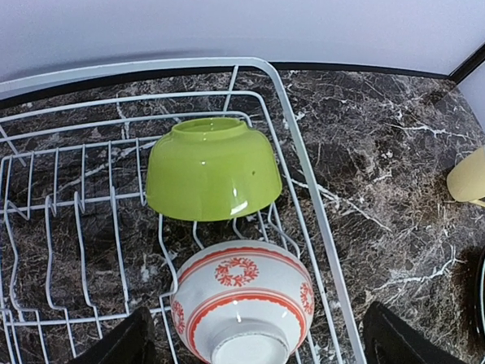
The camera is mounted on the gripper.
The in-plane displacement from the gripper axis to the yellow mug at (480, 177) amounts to 0.360 m to the right and 0.057 m down.
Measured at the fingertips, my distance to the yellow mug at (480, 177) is 0.444 m.
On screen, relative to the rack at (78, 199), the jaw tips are lower.
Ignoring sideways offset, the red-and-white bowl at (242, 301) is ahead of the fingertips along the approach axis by 0.050 m.
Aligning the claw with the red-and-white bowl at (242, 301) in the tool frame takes 0.009 m to the left and 0.047 m down.
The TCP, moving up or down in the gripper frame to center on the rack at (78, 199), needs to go 0.030 m down.
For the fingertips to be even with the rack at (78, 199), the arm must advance 0.139 m.
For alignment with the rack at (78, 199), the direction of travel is left.
